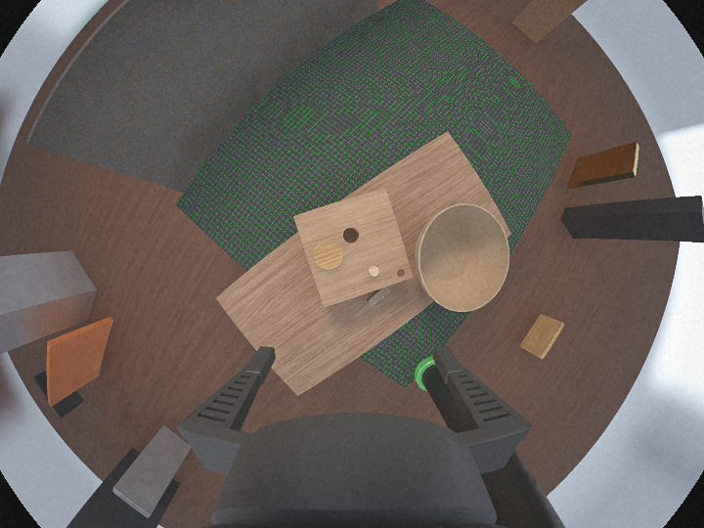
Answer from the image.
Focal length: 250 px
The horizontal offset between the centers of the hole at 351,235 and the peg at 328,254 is 0.053 m.
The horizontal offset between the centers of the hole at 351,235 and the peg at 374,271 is 0.076 m.
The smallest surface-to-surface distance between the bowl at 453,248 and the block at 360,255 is 0.008 m.
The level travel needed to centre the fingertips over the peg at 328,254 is 0.041 m.
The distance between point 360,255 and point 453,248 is 0.223 m.
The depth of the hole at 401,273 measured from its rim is 0.008 m.
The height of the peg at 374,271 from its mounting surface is 0.007 m.
